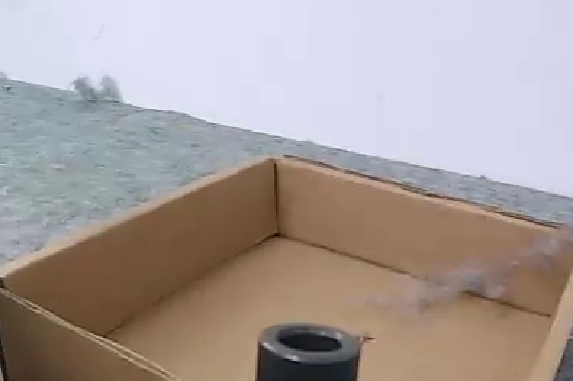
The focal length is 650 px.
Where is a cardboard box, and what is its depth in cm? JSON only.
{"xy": [132, 319], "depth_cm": 26.9}
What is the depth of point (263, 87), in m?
0.49
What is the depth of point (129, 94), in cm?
53.5
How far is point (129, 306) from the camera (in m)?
0.27
